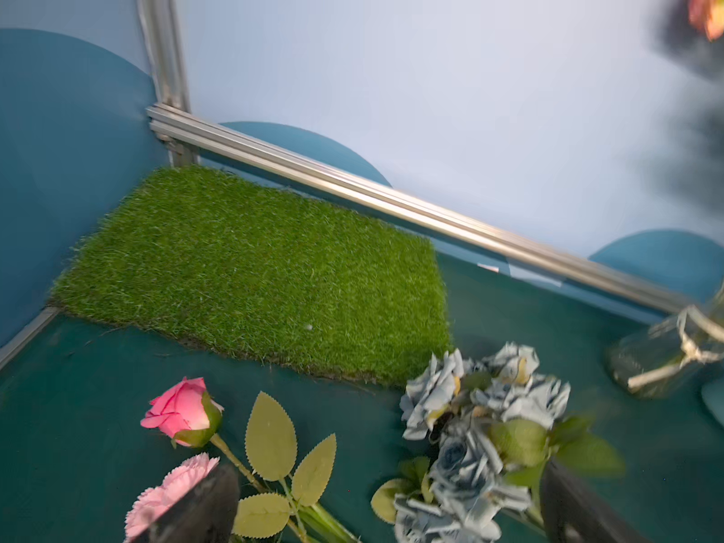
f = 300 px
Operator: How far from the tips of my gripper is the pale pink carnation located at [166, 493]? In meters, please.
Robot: about 0.218 meters
